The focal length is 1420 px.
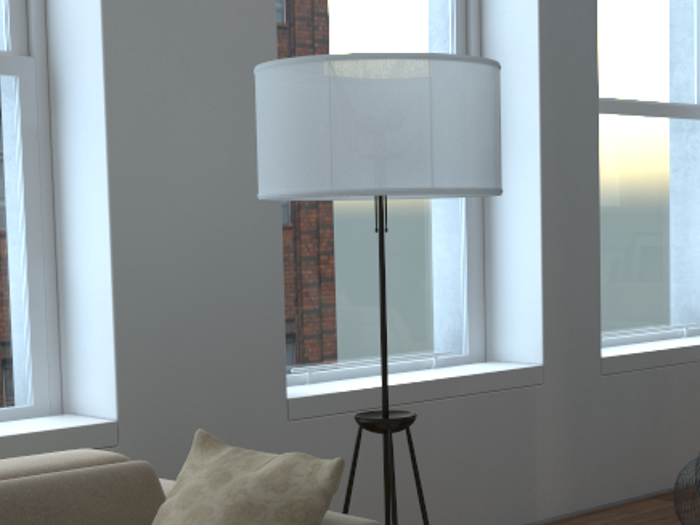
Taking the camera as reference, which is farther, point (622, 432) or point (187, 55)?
point (622, 432)

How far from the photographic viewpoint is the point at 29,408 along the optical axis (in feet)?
15.5

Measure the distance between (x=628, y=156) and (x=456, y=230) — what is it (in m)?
1.26

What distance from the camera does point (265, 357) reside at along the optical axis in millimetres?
4953

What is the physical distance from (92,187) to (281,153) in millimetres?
972

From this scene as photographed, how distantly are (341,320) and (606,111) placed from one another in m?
1.92

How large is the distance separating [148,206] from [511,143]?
6.47ft

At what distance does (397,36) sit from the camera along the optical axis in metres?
5.89

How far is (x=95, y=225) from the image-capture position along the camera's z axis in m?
4.60

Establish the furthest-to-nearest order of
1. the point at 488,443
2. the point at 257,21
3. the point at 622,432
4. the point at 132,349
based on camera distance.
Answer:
the point at 622,432 → the point at 488,443 → the point at 257,21 → the point at 132,349

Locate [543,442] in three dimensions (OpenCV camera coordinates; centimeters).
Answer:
(82, 76, 596)

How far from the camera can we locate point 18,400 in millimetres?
4696

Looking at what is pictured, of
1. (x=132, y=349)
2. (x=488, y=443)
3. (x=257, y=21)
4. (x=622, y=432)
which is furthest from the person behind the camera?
(x=622, y=432)

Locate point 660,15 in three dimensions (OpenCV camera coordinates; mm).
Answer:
(1549, -1231, 7105)

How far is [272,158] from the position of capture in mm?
3908

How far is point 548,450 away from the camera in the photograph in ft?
19.6

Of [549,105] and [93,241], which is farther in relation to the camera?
[549,105]

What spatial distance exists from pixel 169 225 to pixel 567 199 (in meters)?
2.04

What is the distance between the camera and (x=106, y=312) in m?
4.57

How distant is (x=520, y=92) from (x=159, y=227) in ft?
6.51

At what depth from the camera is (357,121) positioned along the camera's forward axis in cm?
375

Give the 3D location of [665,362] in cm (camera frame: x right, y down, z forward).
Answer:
(147, 46, 654)
